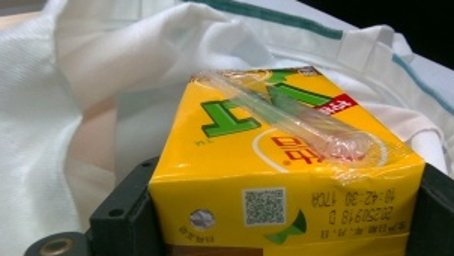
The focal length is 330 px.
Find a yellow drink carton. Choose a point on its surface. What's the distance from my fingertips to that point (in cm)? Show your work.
Where the fingertips would meet: pixel (277, 177), depth ~ 11.4 cm
Yellow drink carton: pixel (277, 228), depth ~ 7.8 cm
Forward = object depth - fingertip depth = 7.8 - 11.4 = -3.6 cm
Right of the fingertips ~ -0.3 cm
Down from the fingertips ~ 1.0 cm
Straight-line distance = sqrt(forward**2 + right**2 + down**2) = sqrt((-3.6)**2 + (-0.3)**2 + 1.0**2) = 3.7 cm
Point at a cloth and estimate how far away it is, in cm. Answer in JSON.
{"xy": [110, 50], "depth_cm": 15.8}
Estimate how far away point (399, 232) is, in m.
0.081
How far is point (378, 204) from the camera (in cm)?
7.8
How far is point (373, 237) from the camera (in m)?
0.081
